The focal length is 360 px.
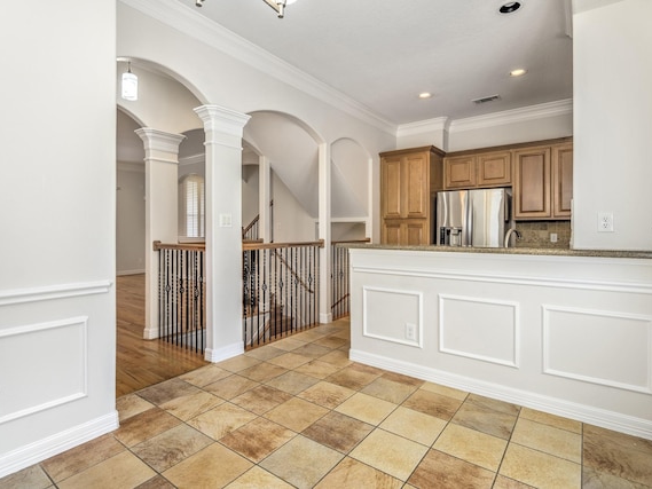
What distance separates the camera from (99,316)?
2030mm

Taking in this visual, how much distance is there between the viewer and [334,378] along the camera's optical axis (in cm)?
279

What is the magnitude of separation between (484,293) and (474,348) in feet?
1.31

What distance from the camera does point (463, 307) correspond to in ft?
8.40

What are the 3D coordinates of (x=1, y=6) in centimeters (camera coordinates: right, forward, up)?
(-149, 165, 110)

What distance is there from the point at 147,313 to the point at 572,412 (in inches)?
153

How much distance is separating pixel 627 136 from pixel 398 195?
10.4ft

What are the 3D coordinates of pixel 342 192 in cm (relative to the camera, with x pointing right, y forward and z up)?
(24, 534, 77)

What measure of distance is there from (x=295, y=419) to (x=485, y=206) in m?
3.94

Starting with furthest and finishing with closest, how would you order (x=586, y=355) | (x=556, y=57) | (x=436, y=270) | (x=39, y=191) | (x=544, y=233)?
1. (x=544, y=233)
2. (x=556, y=57)
3. (x=436, y=270)
4. (x=586, y=355)
5. (x=39, y=191)

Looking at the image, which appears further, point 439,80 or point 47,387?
point 439,80

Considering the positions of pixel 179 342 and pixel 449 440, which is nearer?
pixel 449 440

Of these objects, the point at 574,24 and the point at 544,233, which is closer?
the point at 574,24

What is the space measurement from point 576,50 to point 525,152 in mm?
2452

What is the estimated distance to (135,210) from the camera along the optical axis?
9315 millimetres

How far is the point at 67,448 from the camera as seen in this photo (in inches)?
74.3

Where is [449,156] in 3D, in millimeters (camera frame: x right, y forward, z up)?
(1865, 5375, 1328)

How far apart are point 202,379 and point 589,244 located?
2.96 meters

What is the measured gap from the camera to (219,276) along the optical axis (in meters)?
3.18

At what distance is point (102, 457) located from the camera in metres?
1.82

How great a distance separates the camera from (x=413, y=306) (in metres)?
2.80

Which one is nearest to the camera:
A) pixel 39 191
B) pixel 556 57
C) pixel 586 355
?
pixel 39 191

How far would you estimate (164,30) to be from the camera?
273 centimetres
